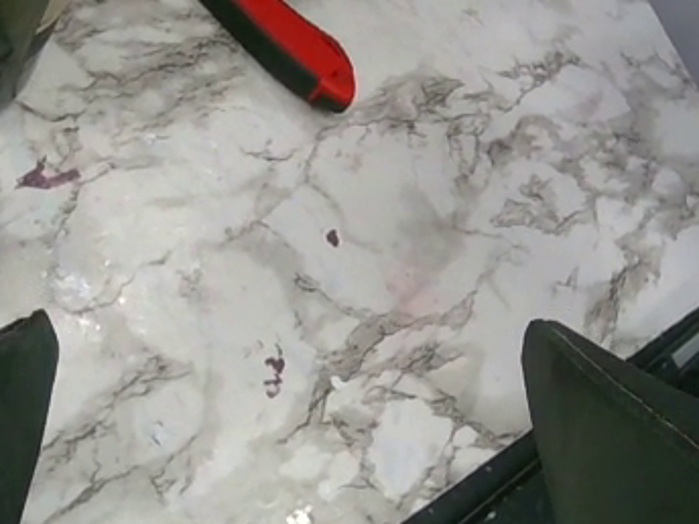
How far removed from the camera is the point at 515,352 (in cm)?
46.5

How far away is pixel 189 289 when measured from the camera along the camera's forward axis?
362mm

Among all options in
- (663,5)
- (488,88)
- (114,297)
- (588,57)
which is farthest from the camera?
(663,5)

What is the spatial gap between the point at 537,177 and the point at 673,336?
147mm

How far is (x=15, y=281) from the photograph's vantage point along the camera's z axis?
1.046 ft

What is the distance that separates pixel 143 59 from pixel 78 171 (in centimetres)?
7.4

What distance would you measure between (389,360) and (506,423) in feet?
0.269

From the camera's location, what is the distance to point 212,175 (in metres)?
0.390

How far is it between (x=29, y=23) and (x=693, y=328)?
0.481m

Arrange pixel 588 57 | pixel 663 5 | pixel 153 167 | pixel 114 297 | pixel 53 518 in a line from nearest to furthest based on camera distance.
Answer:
pixel 53 518
pixel 114 297
pixel 153 167
pixel 588 57
pixel 663 5

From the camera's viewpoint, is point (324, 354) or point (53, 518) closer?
point (53, 518)

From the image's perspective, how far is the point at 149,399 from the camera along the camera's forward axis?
33.4 cm

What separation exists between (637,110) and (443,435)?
0.355 metres

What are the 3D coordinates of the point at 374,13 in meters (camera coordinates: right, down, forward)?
(0.016, -0.158, 0.501)

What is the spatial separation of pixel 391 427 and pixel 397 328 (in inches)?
2.09

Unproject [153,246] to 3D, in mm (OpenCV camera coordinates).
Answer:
(-89, -7, 359)

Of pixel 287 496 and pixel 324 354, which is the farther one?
pixel 324 354

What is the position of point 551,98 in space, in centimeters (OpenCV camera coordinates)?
(14.6, -11.8, 57.7)

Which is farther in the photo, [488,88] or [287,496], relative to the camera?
[488,88]

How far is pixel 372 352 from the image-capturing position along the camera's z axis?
16.04 inches

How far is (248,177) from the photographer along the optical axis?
402 millimetres

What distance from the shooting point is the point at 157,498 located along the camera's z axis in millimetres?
322

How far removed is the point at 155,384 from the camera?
33.7cm
